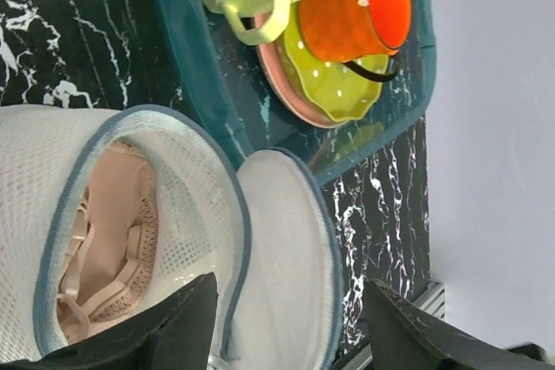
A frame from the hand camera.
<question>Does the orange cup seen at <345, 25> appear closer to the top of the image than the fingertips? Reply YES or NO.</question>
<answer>YES</answer>
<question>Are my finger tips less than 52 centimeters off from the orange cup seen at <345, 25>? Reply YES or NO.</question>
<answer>YES</answer>
